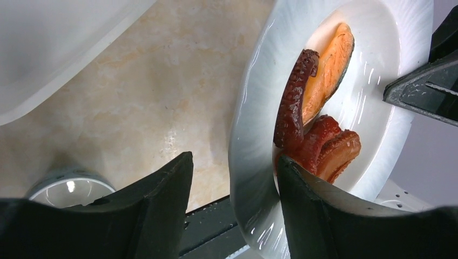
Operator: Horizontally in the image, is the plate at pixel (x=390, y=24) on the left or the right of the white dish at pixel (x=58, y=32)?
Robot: right
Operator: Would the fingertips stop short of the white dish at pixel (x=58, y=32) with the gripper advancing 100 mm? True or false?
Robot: true
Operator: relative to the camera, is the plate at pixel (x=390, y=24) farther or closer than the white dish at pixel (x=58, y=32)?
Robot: closer
